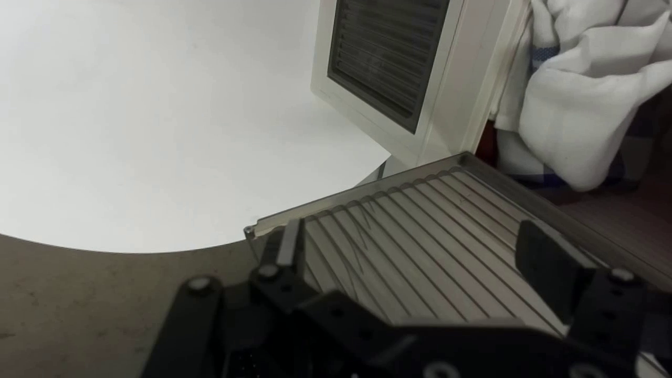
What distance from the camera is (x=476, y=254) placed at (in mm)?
252

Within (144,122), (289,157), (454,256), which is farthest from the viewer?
(289,157)

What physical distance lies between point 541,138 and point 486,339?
22.6 centimetres

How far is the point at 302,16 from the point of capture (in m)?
0.53

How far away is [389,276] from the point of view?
0.24 metres

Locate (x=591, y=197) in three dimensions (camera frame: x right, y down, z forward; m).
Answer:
(0.251, 0.007, 0.380)

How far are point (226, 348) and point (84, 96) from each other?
476mm

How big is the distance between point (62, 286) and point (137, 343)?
1.653ft

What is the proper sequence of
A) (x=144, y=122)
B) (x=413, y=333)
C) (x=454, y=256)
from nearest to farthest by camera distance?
(x=413, y=333)
(x=454, y=256)
(x=144, y=122)

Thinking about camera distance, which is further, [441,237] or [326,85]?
[326,85]

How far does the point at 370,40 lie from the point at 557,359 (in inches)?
16.32

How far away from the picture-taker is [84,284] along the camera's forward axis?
5.358 feet

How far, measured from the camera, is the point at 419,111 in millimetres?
367

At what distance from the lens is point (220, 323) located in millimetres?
95

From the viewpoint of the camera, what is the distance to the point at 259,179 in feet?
2.08

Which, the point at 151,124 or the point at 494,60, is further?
the point at 151,124

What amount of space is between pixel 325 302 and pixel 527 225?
10.0cm

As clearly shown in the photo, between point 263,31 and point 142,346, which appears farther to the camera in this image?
point 142,346

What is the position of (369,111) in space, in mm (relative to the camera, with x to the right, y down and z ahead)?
(38, -91, 448)

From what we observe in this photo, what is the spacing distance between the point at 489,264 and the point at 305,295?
177mm

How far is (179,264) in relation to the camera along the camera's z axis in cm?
178.8

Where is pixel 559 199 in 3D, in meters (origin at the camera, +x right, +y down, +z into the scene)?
(0.201, 0.008, 0.348)

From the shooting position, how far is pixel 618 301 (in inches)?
3.95
